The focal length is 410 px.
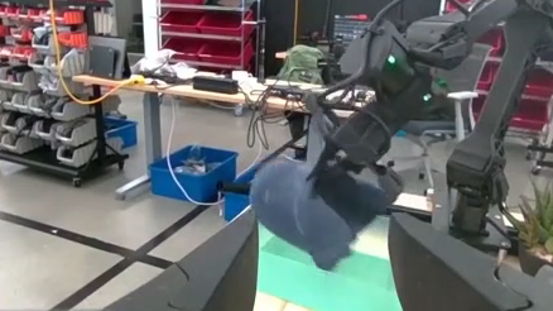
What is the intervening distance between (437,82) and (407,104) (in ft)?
0.361

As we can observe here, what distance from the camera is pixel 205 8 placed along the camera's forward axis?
15.485 feet

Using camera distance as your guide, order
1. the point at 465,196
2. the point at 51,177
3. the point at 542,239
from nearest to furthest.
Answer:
1. the point at 542,239
2. the point at 465,196
3. the point at 51,177

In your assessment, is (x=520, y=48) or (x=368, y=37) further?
(x=520, y=48)

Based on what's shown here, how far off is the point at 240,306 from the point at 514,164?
4.044 metres

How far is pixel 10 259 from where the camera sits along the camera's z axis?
2.084 meters

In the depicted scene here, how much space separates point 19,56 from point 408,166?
9.914 ft

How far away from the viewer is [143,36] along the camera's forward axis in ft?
17.206

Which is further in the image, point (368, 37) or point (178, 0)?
point (178, 0)

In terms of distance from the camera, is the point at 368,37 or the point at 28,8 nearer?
the point at 368,37

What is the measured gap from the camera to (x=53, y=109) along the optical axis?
2818mm

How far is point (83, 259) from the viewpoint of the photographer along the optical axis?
212.5 centimetres

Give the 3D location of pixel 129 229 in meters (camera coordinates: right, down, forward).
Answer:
(-0.867, 0.437, 2.432)

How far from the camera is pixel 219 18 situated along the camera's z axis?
4.776 metres

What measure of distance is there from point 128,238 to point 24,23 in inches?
65.76

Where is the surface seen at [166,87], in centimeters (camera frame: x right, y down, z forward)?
(-63.5, -38.9, 238.8)

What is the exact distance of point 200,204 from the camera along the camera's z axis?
2.808 metres

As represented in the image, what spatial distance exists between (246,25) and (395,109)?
14.317ft

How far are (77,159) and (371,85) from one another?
2927mm

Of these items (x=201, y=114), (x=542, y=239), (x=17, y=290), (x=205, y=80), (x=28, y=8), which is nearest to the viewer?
(x=542, y=239)

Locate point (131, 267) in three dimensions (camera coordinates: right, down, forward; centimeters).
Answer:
(-72.7, 56.4, 206.9)

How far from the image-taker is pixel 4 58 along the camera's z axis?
3029 millimetres

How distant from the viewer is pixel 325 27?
452.8 centimetres
